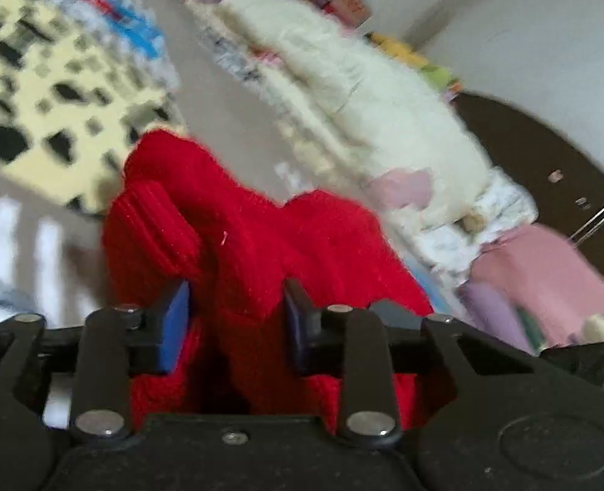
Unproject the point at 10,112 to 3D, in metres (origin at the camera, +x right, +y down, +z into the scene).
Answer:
(-0.167, -0.073, 0.216)

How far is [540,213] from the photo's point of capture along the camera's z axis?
125.5cm

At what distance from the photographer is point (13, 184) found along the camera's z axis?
0.19 meters

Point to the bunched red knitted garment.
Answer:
(265, 235)

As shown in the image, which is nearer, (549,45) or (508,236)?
(508,236)

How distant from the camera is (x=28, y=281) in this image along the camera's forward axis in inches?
6.51

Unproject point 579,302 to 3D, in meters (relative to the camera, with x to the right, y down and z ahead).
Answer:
(0.684, 0.162, 0.971)

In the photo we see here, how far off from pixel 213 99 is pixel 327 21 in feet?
2.22

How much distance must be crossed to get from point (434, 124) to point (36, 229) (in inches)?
40.07

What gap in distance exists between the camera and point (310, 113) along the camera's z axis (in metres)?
0.93

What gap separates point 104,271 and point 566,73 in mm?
1735

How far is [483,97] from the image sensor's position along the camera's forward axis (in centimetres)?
156.2

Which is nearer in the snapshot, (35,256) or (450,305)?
(35,256)

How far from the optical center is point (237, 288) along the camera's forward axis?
0.471ft

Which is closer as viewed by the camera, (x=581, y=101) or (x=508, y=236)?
(x=508, y=236)

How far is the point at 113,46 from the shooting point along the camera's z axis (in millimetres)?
412

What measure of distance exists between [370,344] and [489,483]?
1.67 inches

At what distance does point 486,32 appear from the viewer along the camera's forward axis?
5.553 ft
